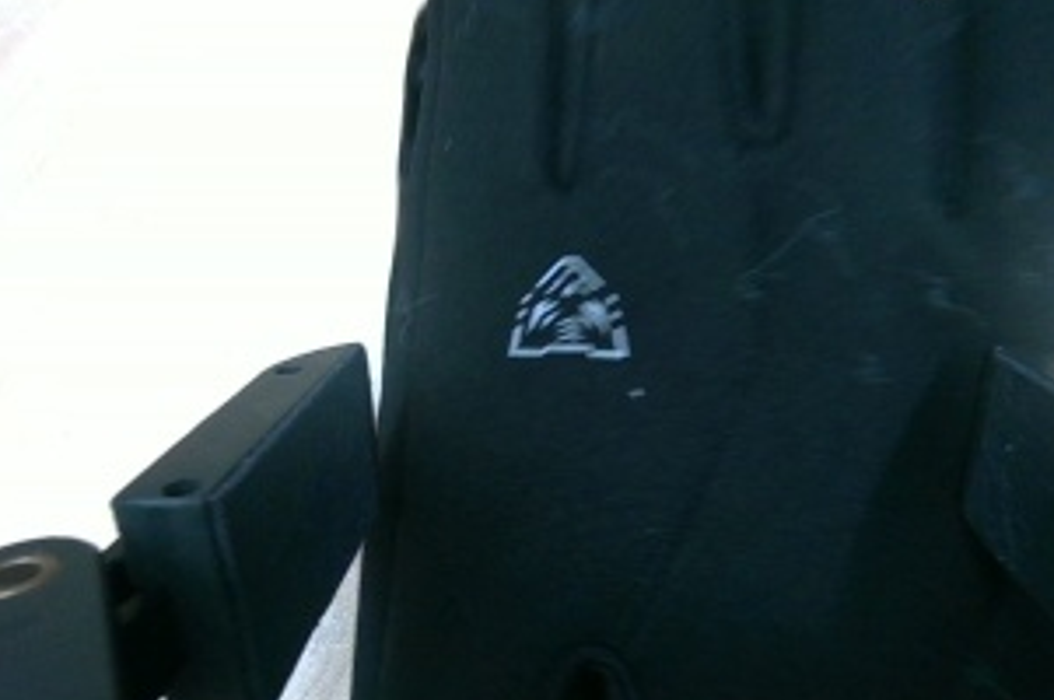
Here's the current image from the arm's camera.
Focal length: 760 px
Input: Please compute the straight-line distance between the fabric at pixel [698, 624] and the small white emblem at pixel [572, 320]. [centimeters]
Output: 5.1 centimetres
Input: I'm curious how wide the small white emblem at pixel [572, 320] is. [centimeters]
Output: 1.6 centimetres
